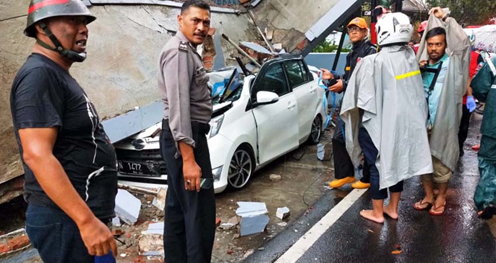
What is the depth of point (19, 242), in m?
3.89
